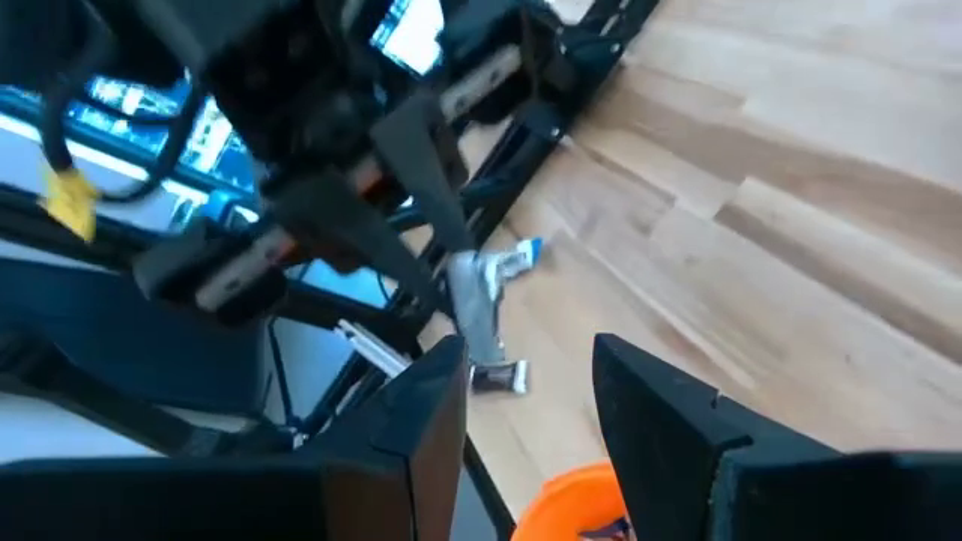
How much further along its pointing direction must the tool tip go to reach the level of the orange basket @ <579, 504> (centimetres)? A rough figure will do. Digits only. 14
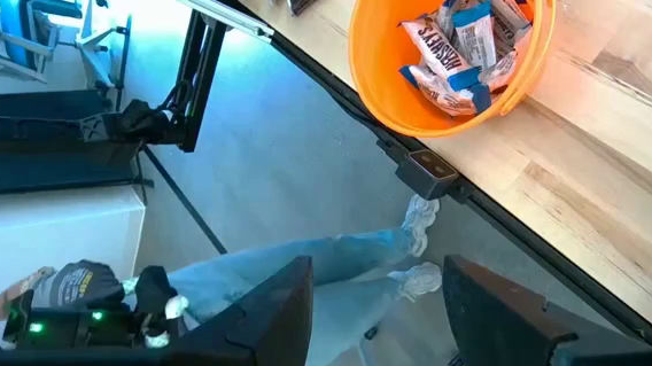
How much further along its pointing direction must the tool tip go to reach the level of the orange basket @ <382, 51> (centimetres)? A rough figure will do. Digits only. 26
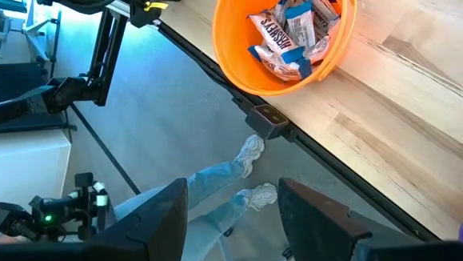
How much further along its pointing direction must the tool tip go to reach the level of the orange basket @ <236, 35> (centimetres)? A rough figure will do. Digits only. 26
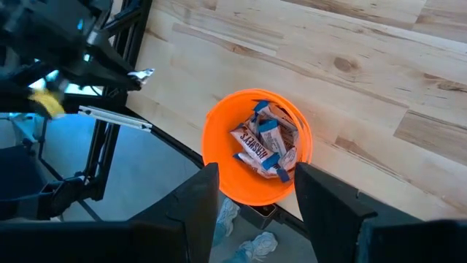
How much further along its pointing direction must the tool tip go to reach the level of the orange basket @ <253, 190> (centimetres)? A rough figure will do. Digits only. 19
